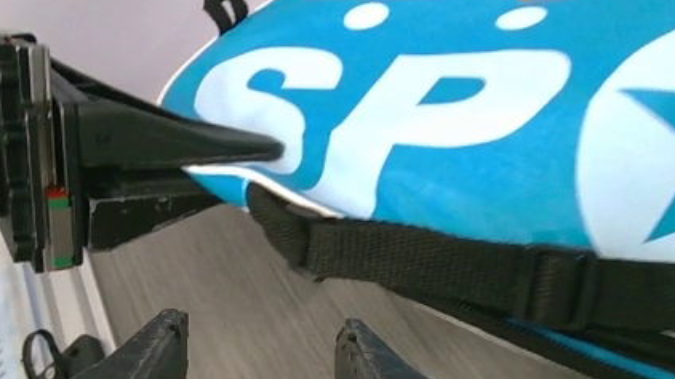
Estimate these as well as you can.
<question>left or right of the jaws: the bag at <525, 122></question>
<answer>right</answer>
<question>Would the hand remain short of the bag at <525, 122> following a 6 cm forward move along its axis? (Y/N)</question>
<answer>Y</answer>
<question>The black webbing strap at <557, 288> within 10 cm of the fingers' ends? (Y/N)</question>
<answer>Y</answer>
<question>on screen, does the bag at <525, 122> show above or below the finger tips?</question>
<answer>above</answer>
